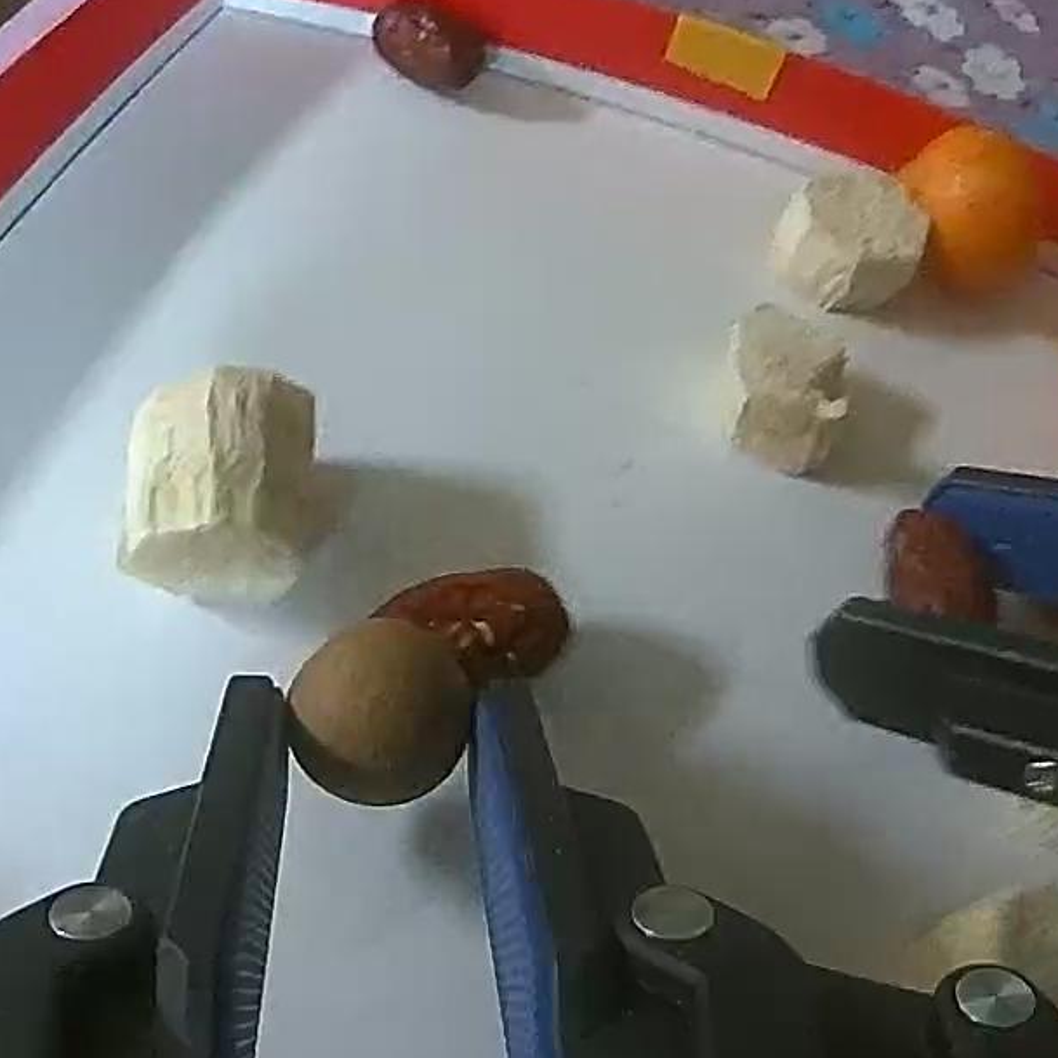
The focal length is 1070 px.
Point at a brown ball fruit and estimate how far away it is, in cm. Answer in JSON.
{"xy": [381, 702], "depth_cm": 11.3}
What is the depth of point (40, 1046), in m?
0.06
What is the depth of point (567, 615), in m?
0.14
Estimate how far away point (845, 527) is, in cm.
16.7
